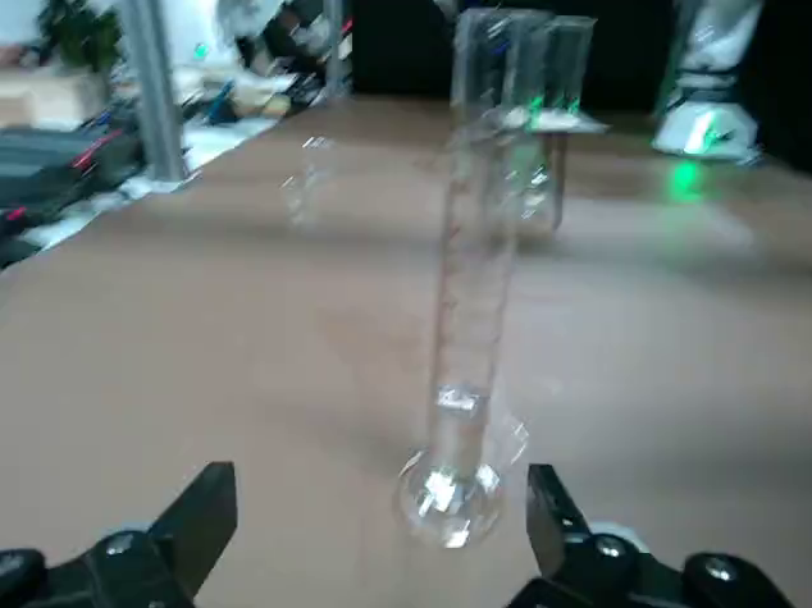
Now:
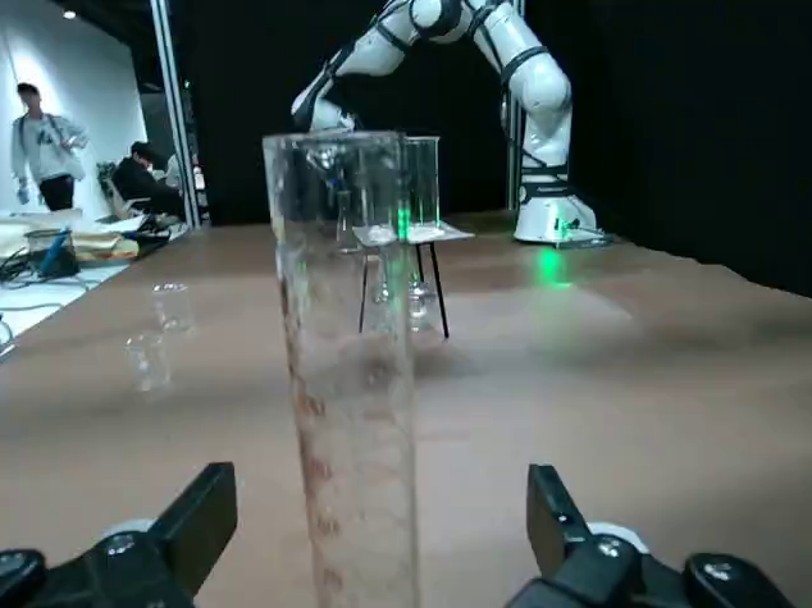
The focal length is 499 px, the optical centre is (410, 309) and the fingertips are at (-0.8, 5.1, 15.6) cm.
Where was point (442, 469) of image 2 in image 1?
[529, 326]
